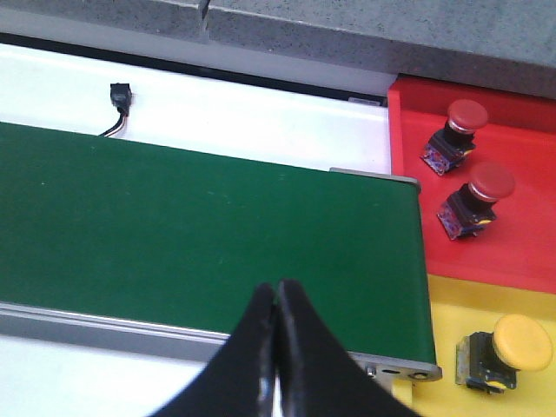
Distance from the claw tips to the yellow button near (x=522, y=342) is estimated at 23.9cm.
The off-center distance of the red button near (x=466, y=113) from the gripper centerline is 17.7cm to the right.
To be level with the red tray near (x=512, y=254), the gripper must still advance 27.2cm.
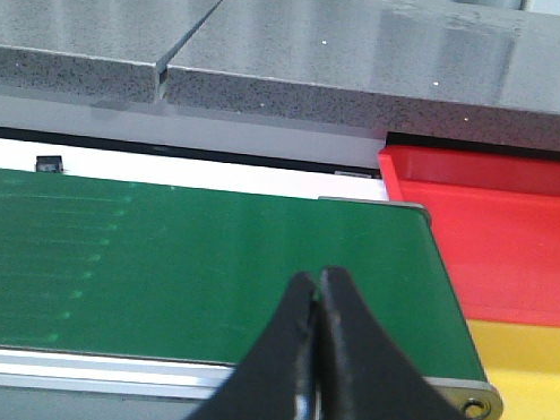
Distance from the claw tips to the green conveyor belt is estimated at 21.6cm.
The off-center distance of the red tray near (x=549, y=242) from the gripper centerline is 20.2cm to the right.
To be level with the red tray, the gripper must still advance 34.4cm.
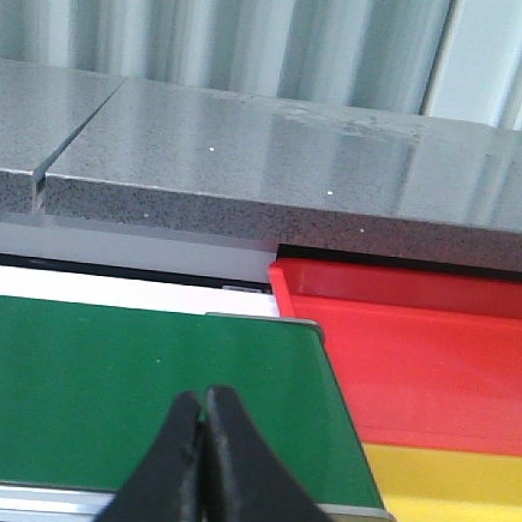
Distance from the claw tips to the yellow tray near (x=475, y=513) is estimated at 29.7cm.
The off-center distance of the red tray near (x=451, y=363) from the gripper centerline is 20.2cm to the right.
To be level with the red tray near (x=451, y=363), the gripper must still advance 34.0cm.
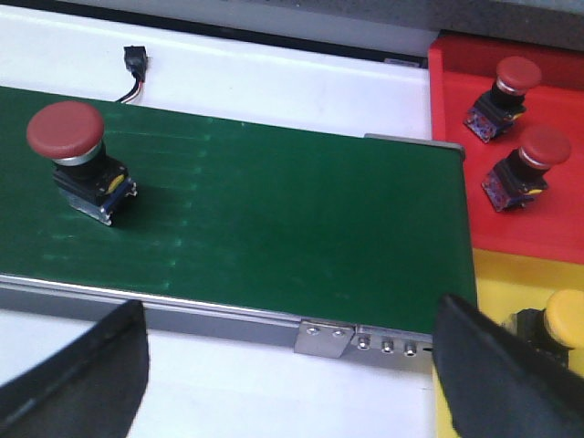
Distance from the claw tips to the red tray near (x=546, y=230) is estimated at 35.4cm.
The off-center distance of the green conveyor belt from the gripper centerline is 2.5cm to the left.
To be level with the yellow button near (x=564, y=309), the gripper must still advance 13.9cm.
